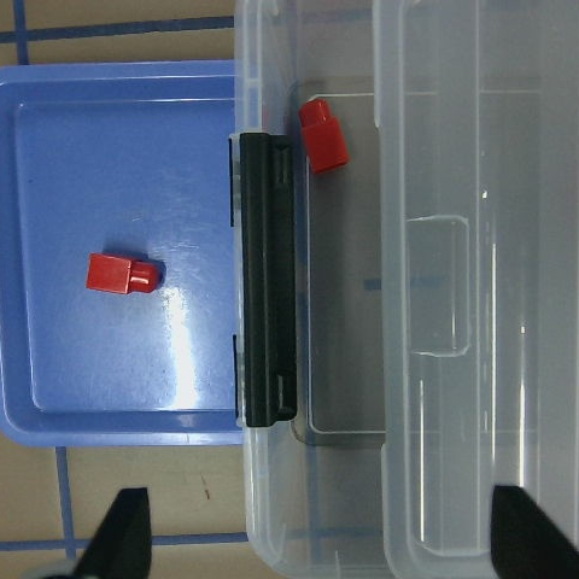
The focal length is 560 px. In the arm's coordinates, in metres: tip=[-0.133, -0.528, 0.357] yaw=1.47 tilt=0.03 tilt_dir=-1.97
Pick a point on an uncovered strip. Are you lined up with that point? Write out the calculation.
Uncovered strip: at (345, 241)
Spot straight below the gripper: (305, 317)
Offset right in the image ≈ 0.037 m
Offset up in the image ≈ 0.068 m
Image right, in the arm's axes = (cos(yaw), sin(yaw)) = (cos(1.47), sin(1.47)) = (0.101, 0.995)
Image up, in the arm's axes = (-sin(yaw), cos(yaw)) = (-0.995, 0.101)
Move = offset right × image right + offset up × image up = 0.037 × (0.101, 0.995) + 0.068 × (-0.995, 0.101) = (-0.064, 0.044) m
Goal = tip + move = (-0.133, -0.528) + (-0.064, 0.044) = (-0.197, -0.484) m
Distance to move = √((-0.064)² + 0.044²) = 0.078 m
Lined up (within 0.02 m)? 0.078 ≥ 0.02, so no
